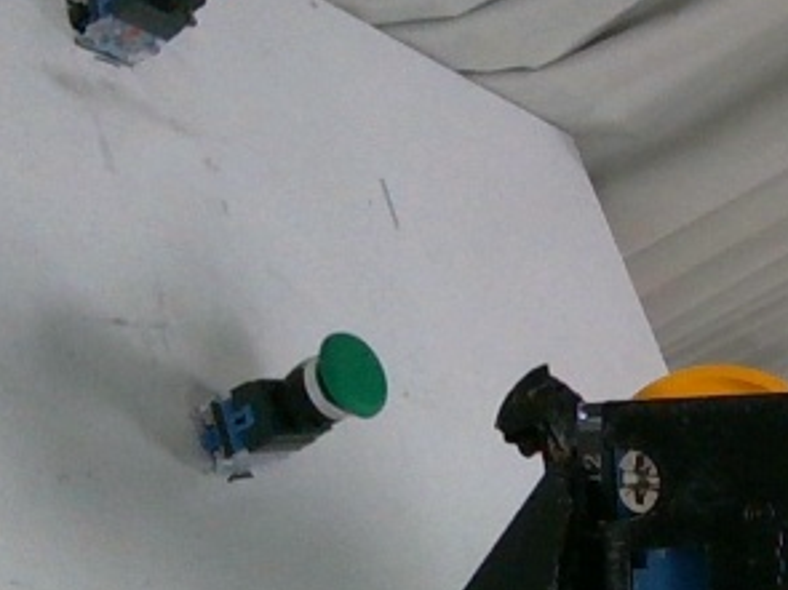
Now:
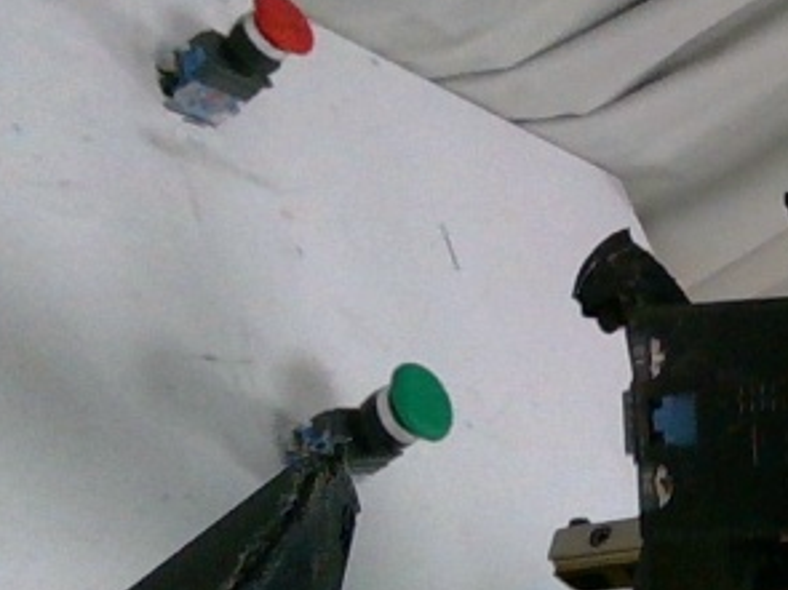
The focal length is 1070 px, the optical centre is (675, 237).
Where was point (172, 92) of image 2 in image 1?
[82, 26]
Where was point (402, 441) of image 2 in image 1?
[330, 417]
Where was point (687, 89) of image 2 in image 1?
[645, 45]
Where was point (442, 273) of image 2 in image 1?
[380, 232]
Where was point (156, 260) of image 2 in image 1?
[59, 212]
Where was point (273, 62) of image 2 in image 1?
out of view
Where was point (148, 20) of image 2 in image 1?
out of view
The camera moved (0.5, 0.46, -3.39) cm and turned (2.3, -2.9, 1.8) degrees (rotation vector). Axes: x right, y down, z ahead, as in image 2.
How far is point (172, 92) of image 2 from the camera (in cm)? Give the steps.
Same point in image 1: (82, 26)
Lens distortion: small
Without the rotation = (82, 26) rotated by (-2.3, 2.9, -1.8) degrees = (149, 92)
Shift in x = 149 - 172 = -23 px
Pixels from centre = 149 - 675 = -526 px
Depth = (focal length · move right - pixels from centre · move ahead) / shift = (1070 · 0.5 - (-526) · (-3.39)) / (-23) = (535 - 1783.14) / (-23) = -1248.14 / (-23) = 54.3 cm
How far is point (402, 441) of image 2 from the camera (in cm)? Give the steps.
Same point in image 1: (330, 417)
Lens distortion: small
Without the rotation = (330, 417) rotated by (-2.3, 2.9, -1.8) degrees = (393, 468)
Shift in y = 468 - 441 = 27 px
Pixels from centre = 468 - 237 = 231 px
Depth = (focal length · move down - pixels from centre · move ahead) / shift = (1070 · 0.46 - 231 · (-3.39)) / 27 = (492.2 - (-783.09)) / 27 = 1275.29 / 27 = 47.2 cm
